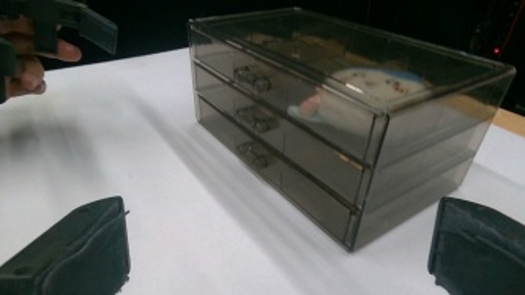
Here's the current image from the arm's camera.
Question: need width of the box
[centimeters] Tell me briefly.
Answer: 25.4 centimeters, roughly.

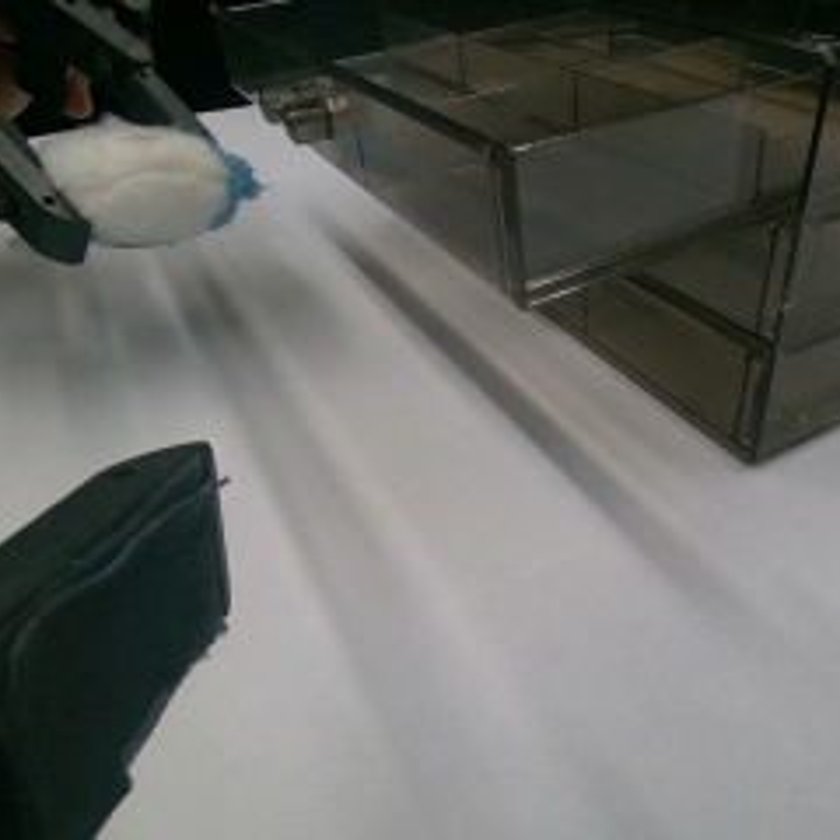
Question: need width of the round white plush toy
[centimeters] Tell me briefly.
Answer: 3.3 centimeters, roughly.

